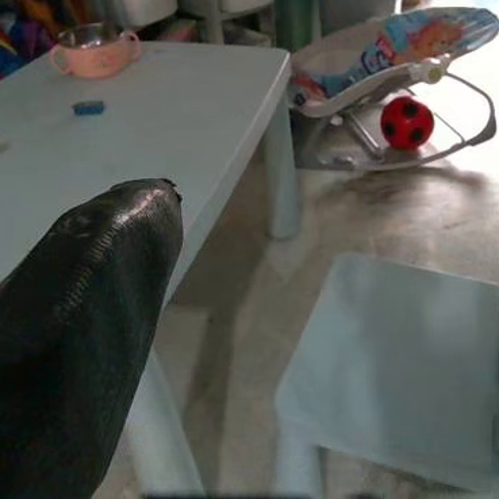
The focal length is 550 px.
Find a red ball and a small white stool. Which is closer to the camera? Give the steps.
Red ball: at (407, 125), depth ≈ 143.2 cm
Small white stool: at (407, 372), depth ≈ 64.2 cm
Compare the depths: 64.2 < 143.2
Closer: small white stool
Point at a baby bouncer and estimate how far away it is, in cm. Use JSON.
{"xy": [392, 73], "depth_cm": 134.3}
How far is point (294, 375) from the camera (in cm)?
64.4
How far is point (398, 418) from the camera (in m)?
0.595
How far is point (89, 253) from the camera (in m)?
0.069
